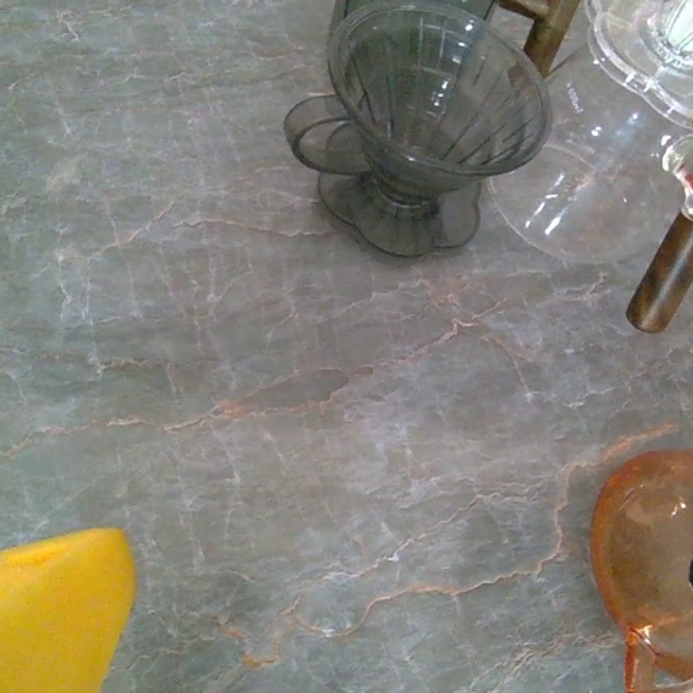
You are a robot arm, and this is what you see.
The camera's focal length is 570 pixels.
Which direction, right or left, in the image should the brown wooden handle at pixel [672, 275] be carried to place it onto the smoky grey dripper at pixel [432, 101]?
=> Left
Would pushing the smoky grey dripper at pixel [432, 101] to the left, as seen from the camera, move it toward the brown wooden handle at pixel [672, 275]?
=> No
